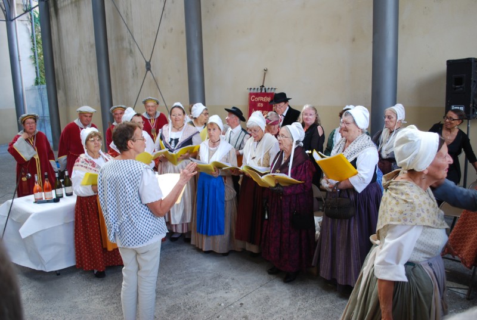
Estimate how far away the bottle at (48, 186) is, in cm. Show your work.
Opposite edges: (45, 172), (49, 199)
Physical size ≈ 31.3 cm
Size in the image = √((49 − 45)² + (199 − 172)²) = 27 px
Focal length ≈ 360 px
Distance = focal length × physical size / size in the image = 360 × 31.3 / 27 = 417.3 cm
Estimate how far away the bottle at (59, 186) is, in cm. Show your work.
Opposite edges: (56, 172), (60, 198)
Physical size ≈ 30.4 cm
Size in the image = √((60 − 56)² + (198 − 172)²) = 26 px
Distance = focal length × physical size / size in the image = 360 × 30.4 / 26 = 420.9 cm
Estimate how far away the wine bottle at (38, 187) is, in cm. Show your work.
Opposite edges: (35, 174), (39, 201)
Physical size ≈ 30.2 cm
Size in the image = √((39 − 35)² + (201 − 174)²) = 27 px
Distance = focal length × physical size / size in the image = 360 × 30.2 / 27 = 402.7 cm
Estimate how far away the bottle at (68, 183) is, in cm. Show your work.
Opposite edges: (65, 170), (69, 196)
Physical size ≈ 30.7 cm
Size in the image = √((69 − 65)² + (196 − 170)²) = 26 px
Distance = focal length × physical size / size in the image = 360 × 30.7 / 26 = 425.1 cm
